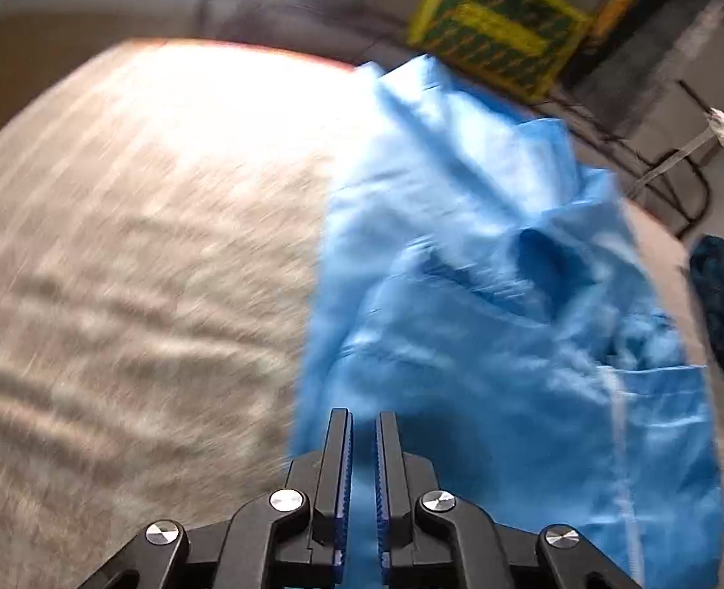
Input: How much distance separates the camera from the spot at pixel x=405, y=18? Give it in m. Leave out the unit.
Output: 0.844
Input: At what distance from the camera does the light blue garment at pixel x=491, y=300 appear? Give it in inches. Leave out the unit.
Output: 7.7
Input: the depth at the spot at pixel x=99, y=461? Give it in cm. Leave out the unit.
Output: 13.2
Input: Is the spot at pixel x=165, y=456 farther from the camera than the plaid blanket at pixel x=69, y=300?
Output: no
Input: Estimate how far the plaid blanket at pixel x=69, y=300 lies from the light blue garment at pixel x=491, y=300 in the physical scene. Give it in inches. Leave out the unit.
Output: 8.7
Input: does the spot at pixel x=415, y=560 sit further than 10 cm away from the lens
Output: no
